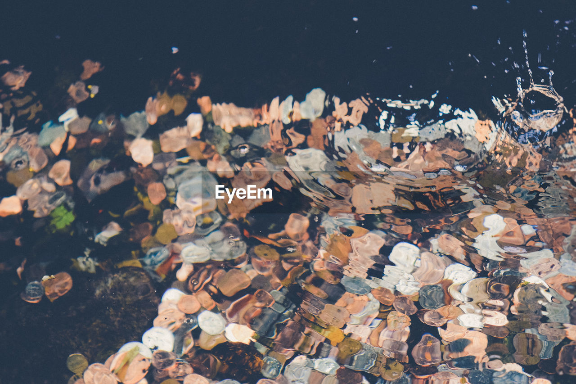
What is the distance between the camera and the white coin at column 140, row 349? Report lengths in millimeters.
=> 346 millimeters.
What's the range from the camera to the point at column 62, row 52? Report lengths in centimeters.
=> The camera is 31 centimeters from the point at column 62, row 52.
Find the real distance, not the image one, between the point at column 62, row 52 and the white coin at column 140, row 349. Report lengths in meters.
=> About 0.20 meters apart.
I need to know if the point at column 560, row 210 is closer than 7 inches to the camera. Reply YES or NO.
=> NO
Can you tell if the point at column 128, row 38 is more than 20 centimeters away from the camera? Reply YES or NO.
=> YES
